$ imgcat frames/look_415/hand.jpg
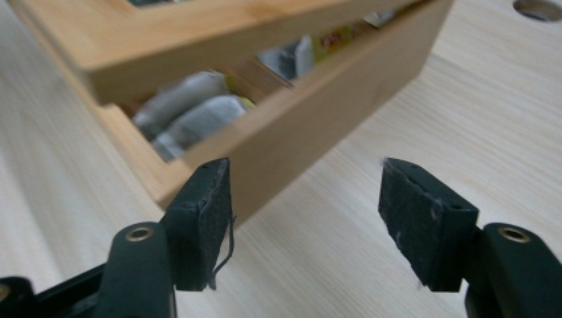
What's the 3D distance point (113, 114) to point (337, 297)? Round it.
About 15 centimeters

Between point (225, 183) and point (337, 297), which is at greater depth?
Point (337, 297)

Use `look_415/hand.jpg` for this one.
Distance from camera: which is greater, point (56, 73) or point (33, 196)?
Point (56, 73)

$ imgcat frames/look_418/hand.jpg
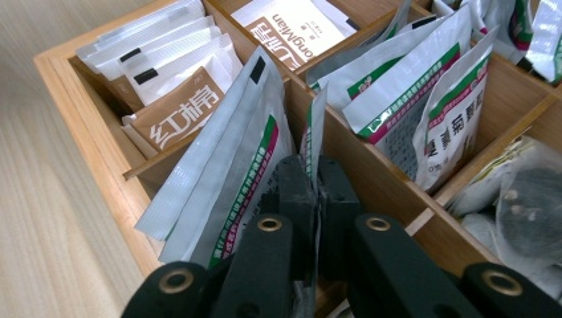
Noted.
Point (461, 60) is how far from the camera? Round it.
About 10 centimeters

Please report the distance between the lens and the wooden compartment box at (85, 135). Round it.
About 10 centimeters

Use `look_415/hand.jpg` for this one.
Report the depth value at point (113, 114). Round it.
About 13 centimeters

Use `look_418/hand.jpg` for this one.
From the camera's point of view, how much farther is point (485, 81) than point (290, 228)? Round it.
About 5 centimeters

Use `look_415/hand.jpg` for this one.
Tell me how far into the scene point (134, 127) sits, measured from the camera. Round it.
About 13 centimeters

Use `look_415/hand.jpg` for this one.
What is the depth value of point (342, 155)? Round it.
About 21 centimeters

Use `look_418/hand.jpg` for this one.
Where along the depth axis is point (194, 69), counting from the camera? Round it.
About 14 centimeters

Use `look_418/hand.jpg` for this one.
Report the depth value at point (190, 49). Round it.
About 14 centimeters

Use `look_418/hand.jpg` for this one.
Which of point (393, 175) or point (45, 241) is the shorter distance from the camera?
Point (393, 175)

